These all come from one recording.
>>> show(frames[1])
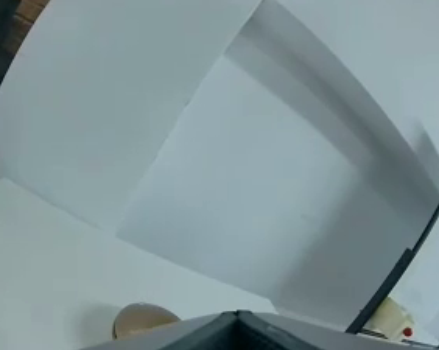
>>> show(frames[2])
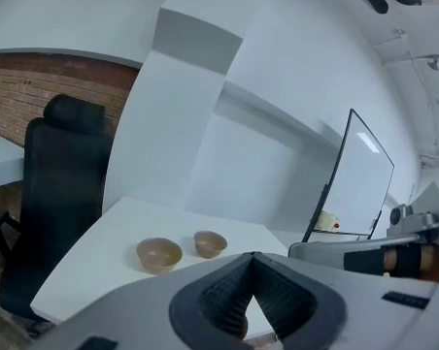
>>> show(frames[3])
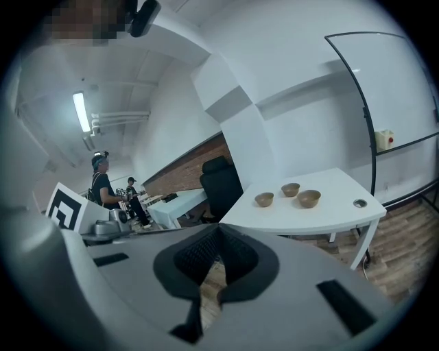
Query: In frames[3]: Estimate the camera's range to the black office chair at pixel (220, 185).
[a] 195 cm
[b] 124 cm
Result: [b]
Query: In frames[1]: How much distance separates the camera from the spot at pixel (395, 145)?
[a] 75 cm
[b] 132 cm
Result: [a]
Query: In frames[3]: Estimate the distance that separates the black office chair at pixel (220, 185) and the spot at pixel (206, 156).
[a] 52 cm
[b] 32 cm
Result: [a]
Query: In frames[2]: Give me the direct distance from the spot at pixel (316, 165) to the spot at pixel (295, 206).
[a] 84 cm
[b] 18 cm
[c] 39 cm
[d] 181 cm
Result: [c]
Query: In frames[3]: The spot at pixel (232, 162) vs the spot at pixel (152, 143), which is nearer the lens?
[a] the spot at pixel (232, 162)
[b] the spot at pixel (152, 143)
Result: [a]
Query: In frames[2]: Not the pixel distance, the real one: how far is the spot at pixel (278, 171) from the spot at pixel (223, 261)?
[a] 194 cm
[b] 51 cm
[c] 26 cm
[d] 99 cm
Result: [d]
